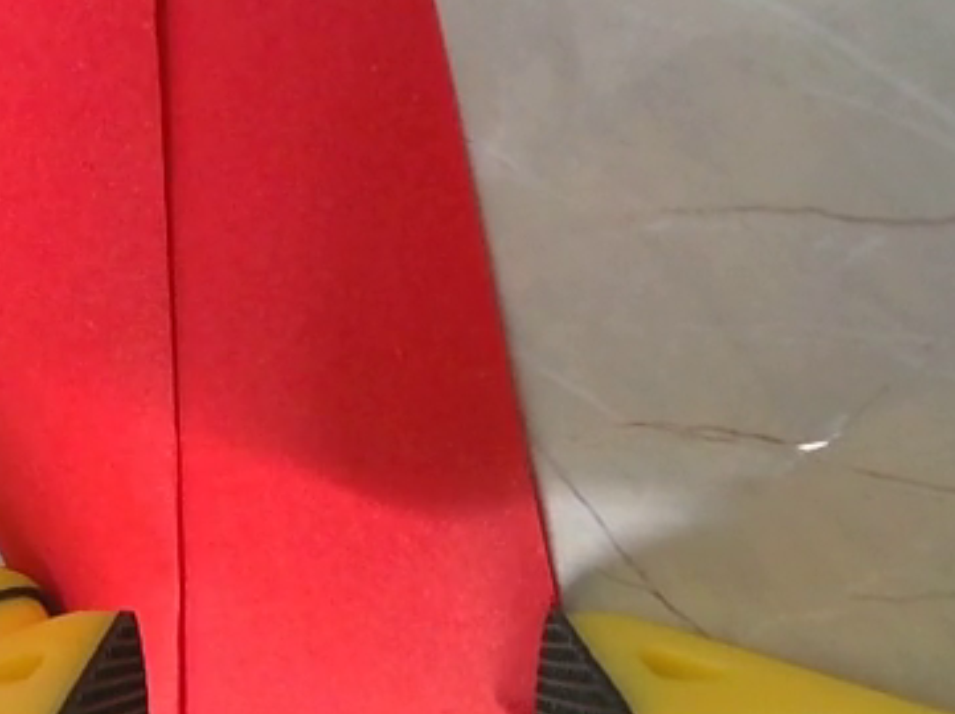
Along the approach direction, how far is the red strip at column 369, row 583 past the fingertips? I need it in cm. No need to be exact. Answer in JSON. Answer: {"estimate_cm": 1}
